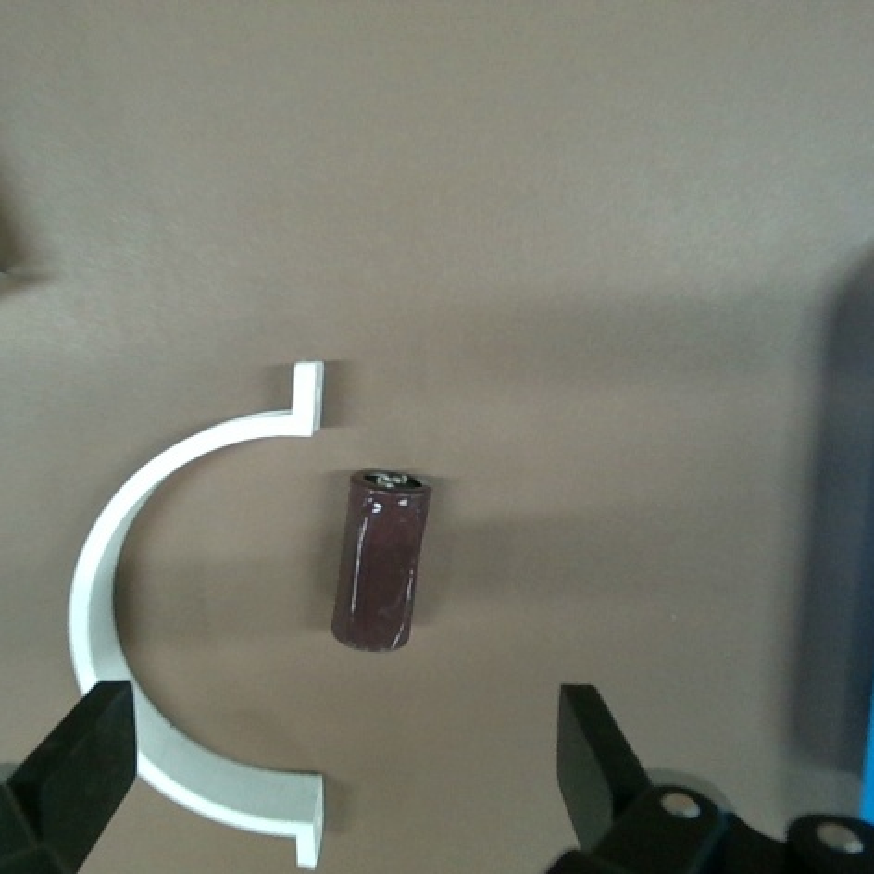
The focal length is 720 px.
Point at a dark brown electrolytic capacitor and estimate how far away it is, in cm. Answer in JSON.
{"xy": [387, 560], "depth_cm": 25.4}
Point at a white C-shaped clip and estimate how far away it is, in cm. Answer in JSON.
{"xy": [95, 608], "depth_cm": 26.6}
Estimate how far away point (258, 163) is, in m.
0.251
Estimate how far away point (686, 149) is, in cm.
25.3
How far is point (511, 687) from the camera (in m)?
0.294
